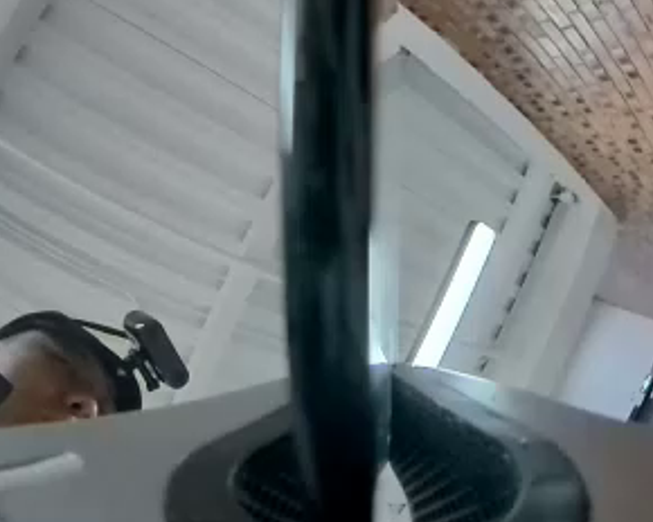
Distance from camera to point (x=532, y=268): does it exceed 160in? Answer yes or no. No.
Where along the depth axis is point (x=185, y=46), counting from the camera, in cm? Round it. 138cm.
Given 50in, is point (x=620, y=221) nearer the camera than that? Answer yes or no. No.
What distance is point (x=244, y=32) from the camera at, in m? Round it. 1.43m.
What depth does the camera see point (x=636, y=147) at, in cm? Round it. 113cm.
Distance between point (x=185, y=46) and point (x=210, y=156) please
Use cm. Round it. 54cm.
